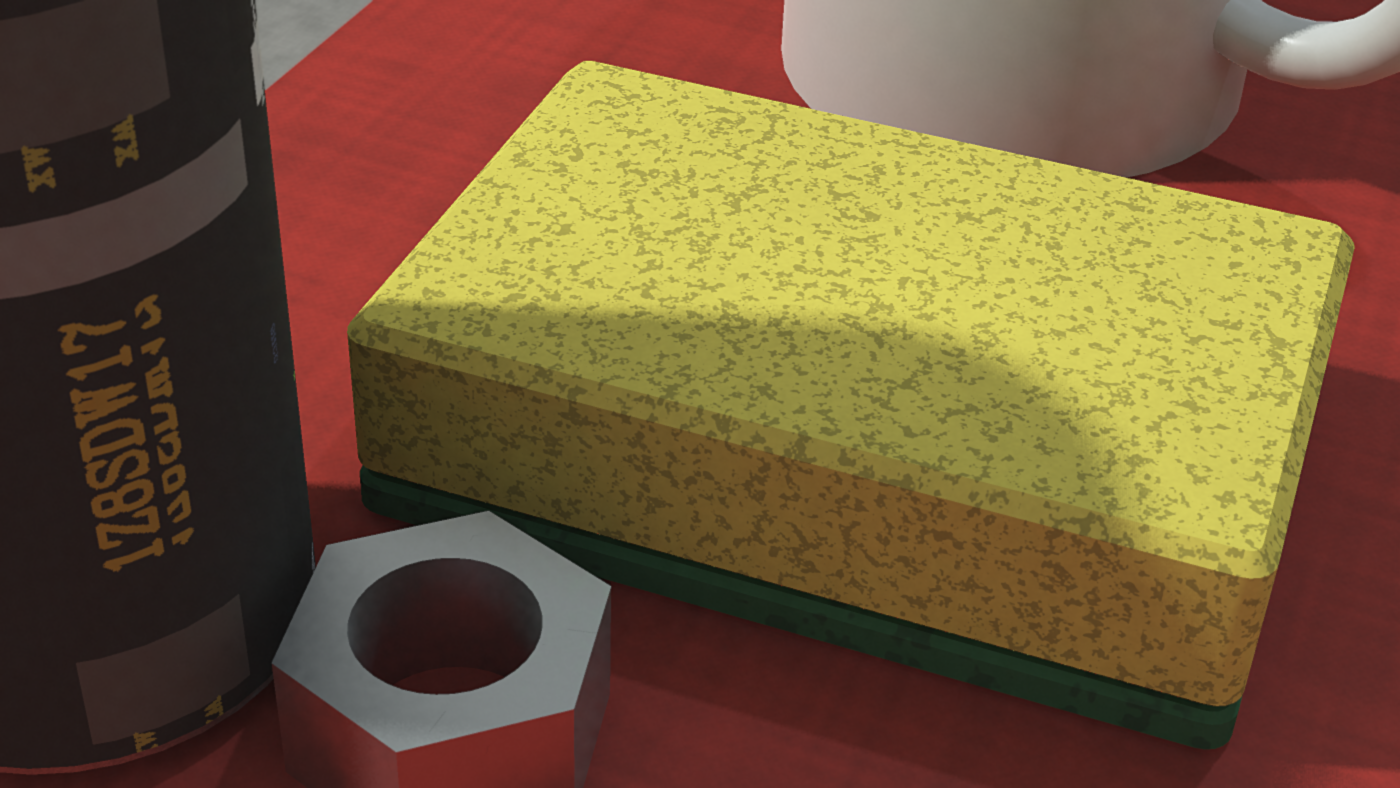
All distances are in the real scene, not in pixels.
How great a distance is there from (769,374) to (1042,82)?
0.098m

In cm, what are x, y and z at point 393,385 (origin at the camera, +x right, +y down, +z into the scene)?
(-3.6, -0.1, 25.0)

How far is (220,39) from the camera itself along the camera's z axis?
0.631 ft

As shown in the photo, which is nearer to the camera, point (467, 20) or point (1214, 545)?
point (1214, 545)

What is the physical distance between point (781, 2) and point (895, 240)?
120 mm

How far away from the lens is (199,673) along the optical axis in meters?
0.226

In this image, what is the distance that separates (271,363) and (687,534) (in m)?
0.055

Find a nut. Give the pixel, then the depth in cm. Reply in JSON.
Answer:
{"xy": [437, 622], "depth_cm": 24.1}

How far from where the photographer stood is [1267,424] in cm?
23.9

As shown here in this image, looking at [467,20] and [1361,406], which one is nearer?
[1361,406]

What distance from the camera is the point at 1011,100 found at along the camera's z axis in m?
0.322

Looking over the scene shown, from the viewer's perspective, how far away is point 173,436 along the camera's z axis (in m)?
0.207

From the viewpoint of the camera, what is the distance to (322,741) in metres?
0.222

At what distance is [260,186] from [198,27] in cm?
2.3

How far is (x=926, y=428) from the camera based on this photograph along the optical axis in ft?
0.775

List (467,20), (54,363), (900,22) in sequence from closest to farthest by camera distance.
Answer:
(54,363)
(900,22)
(467,20)

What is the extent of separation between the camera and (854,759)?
236 mm

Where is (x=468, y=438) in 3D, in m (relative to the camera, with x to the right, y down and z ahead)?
(-0.027, 0.005, 0.251)
